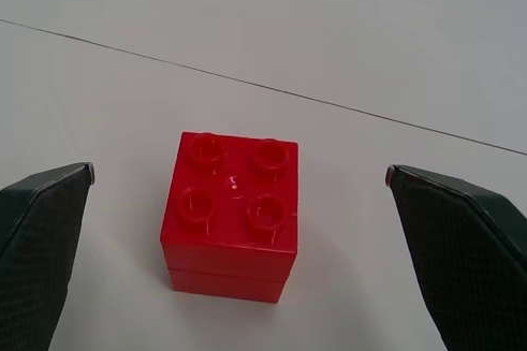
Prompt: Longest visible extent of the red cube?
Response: Around 45 millimeters

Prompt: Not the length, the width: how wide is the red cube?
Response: Around 31 millimeters

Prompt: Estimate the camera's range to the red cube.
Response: Around 101 millimeters

